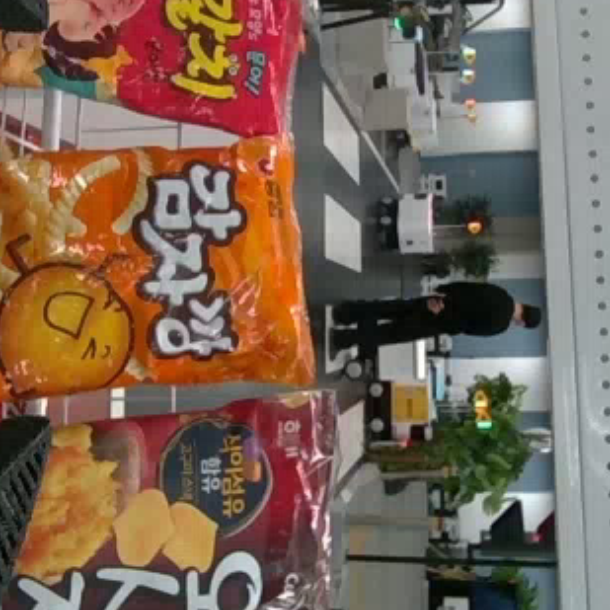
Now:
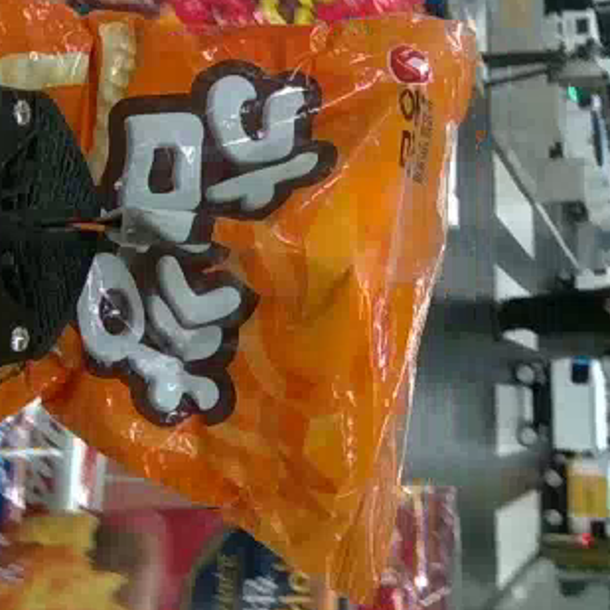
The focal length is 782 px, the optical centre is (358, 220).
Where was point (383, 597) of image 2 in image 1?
[291, 465]
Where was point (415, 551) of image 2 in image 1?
[311, 433]
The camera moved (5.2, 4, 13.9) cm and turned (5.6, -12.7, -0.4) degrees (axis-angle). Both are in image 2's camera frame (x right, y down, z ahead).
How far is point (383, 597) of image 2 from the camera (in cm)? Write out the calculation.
Match in image 1: (291, 465)
Lens distortion: small
Without the rotation = (291, 465) rotated by (-5.6, 12.7, 0.4) degrees = (464, 554)
Shift in x = 464 - 383 = 81 px
Pixels from centre = 464 - 358 = 106 px
Depth = (focal length * move right - pixels from centre * move ahead) / shift = (782 * 5.2 - 106 * 13.9) / 81 = (4066.4 - 1473.4) / 81 = 2593 / 81 = 32.0 cm
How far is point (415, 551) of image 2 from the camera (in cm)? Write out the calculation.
Match in image 1: (311, 433)
Lens distortion: small
Without the rotation = (311, 433) rotated by (-5.6, 12.7, 0.4) degrees = (485, 521)
Shift in x = 485 - 415 = 70 px
Pixels from centre = 485 - 358 = 127 px
Depth = (focal length * move right - pixels from centre * move ahead) / shift = (782 * 5.2 - 127 * 13.9) / 70 = (4066.4 - 1765.3) / 70 = 2301.1 / 70 = 32.9 cm
